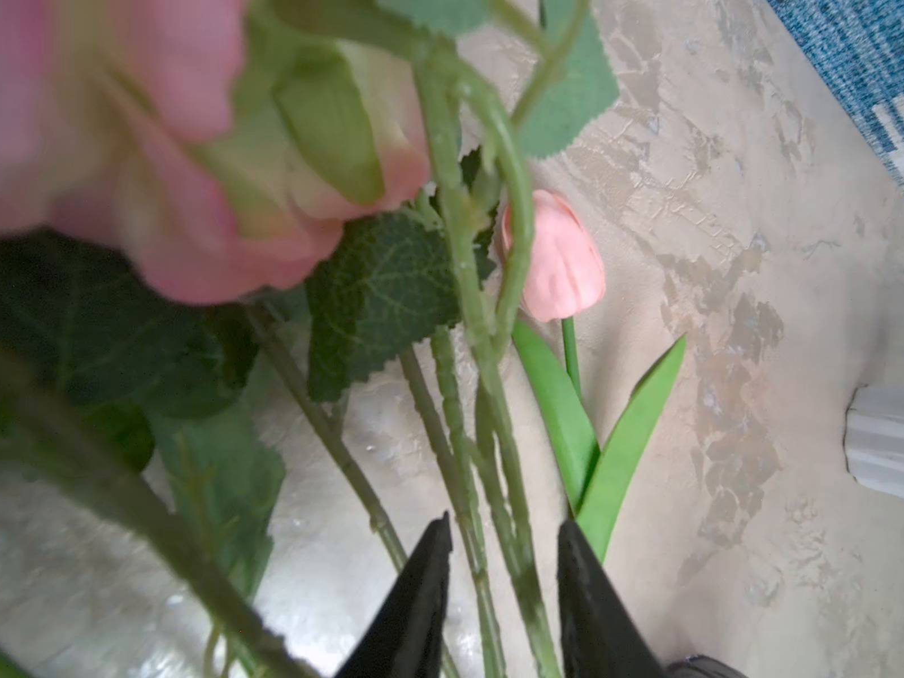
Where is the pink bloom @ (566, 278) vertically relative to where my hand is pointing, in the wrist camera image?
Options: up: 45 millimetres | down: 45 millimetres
up: 45 millimetres
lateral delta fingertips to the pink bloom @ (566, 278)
Right: 19 millimetres
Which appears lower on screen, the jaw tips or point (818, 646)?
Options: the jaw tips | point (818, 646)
point (818, 646)
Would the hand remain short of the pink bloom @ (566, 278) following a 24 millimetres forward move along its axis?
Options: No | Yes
Yes
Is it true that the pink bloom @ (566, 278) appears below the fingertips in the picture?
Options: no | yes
no
